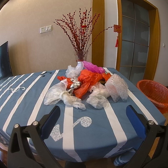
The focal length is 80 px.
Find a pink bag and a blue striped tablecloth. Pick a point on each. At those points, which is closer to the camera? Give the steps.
Pink bag: at (92, 67), depth ≈ 35.5 cm
Blue striped tablecloth: at (29, 98), depth ≈ 27.4 cm
Comparison: 27.4 < 35.5
Closer to the camera: blue striped tablecloth
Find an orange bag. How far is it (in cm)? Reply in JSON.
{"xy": [89, 80], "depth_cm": 31.0}
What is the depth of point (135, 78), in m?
1.68
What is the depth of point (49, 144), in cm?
13.0
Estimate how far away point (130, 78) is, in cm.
164.9
